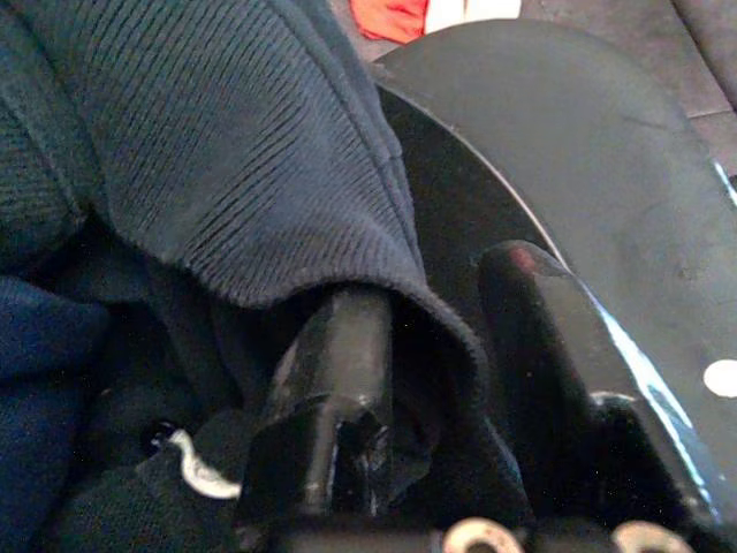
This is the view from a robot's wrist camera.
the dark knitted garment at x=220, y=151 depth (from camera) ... 0.089 meters
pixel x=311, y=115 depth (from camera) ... 0.093 meters
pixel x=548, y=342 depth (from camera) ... 0.066 meters
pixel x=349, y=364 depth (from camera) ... 0.063 meters
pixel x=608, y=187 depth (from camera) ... 0.276 meters
